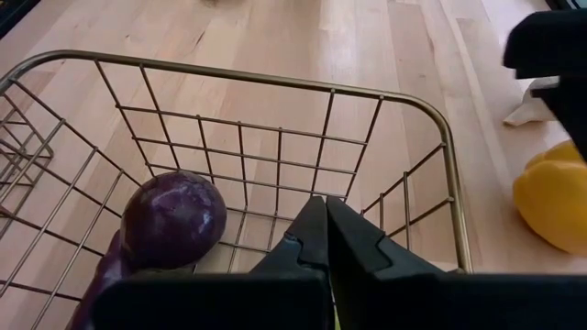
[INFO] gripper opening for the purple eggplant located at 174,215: 7 centimetres
